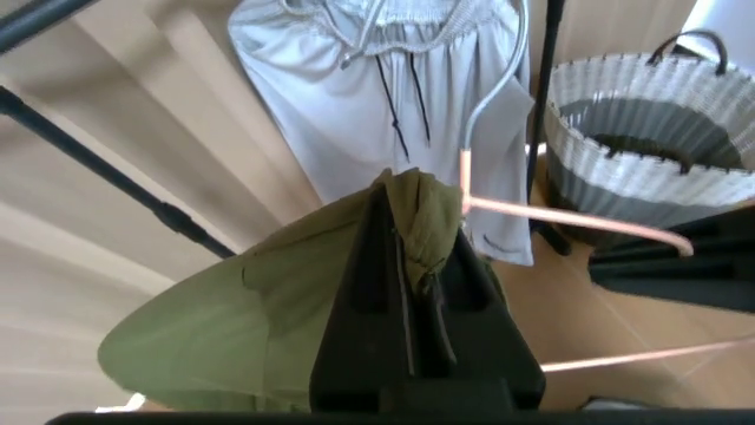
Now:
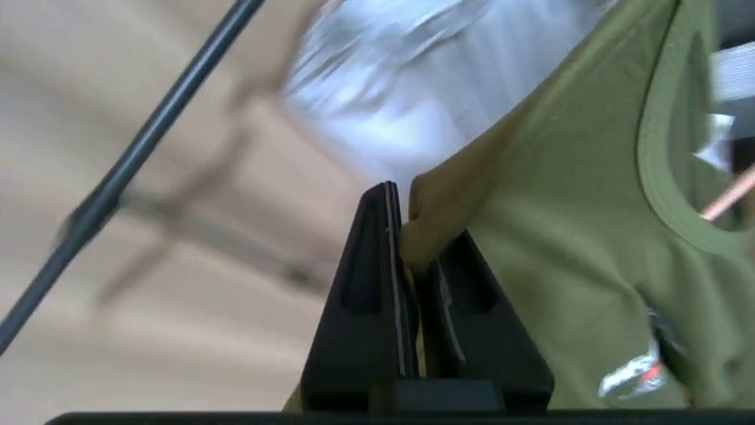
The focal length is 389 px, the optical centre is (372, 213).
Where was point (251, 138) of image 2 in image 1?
[170, 55]
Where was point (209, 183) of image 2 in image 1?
[104, 84]
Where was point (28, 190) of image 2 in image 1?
out of view
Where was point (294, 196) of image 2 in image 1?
[202, 129]
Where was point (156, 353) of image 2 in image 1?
out of view
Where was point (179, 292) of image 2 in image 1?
[31, 188]
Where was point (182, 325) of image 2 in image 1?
[23, 223]
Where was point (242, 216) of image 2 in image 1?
[134, 132]
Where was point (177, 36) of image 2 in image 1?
out of view
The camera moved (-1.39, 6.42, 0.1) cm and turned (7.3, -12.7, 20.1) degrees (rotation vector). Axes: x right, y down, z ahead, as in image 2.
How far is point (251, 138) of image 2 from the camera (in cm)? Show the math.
Same point in image 1: (170, 55)
Lens distortion: small
Corrected for the turn = (170, 55) rotated by (-7.3, 12.7, -20.1) degrees = (245, 175)
Shift in y = 175 − 138 = 37 px
Pixels from centre = 175 − 213 = -38 px
Depth = (focal length × move down − pixels from centre × move ahead) ÷ shift = (389 × 6.42 − (-38) × 0.1) ÷ 37 = (2497.38 − (-3.8)) ÷ 37 = 2501.18 ÷ 37 = 67.6 cm
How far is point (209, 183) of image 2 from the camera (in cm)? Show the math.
Same point in image 1: (104, 84)
Lens distortion: small
Corrected for the turn = (104, 84) rotated by (-7.3, 12.7, -20.1) degrees = (203, 220)
Shift in y = 220 − 183 = 37 px
Pixels from centre = 220 − 213 = 7 px
Depth = (focal length × move down − pixels from centre × move ahead) ÷ shift = (389 × 6.42 − 7 × 0.1) ÷ 37 = (2497.38 − 0.7) ÷ 37 = 2496.68 ÷ 37 = 67.5 cm
